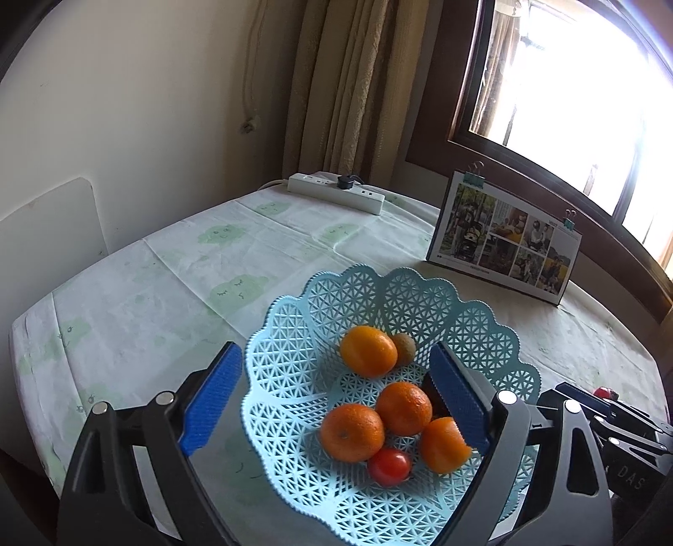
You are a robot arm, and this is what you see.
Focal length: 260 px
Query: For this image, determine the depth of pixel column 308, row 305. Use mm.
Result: 192 mm.
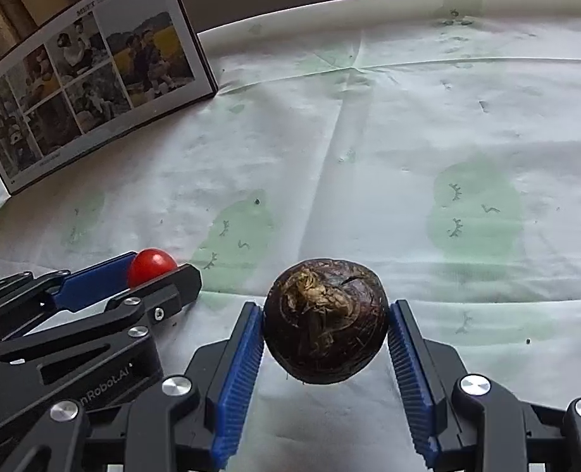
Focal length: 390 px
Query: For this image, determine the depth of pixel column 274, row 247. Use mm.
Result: 192 mm.
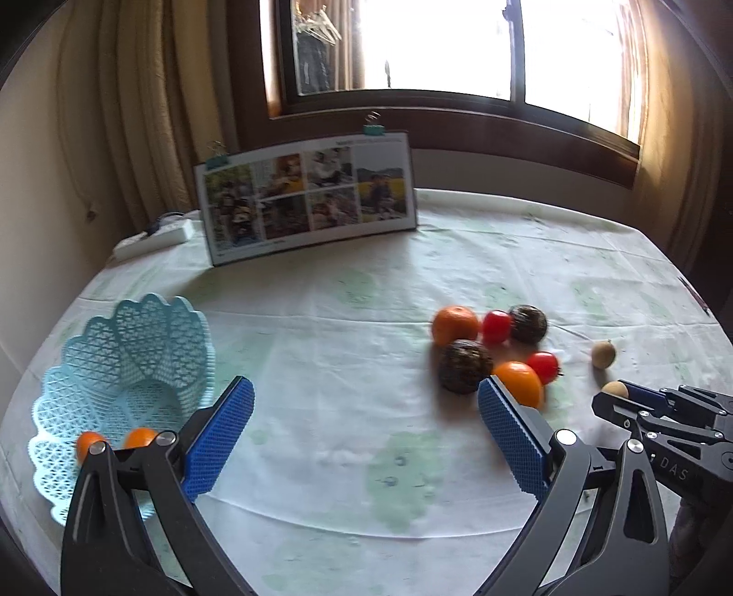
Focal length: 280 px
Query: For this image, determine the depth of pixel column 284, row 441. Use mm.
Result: 166 mm.
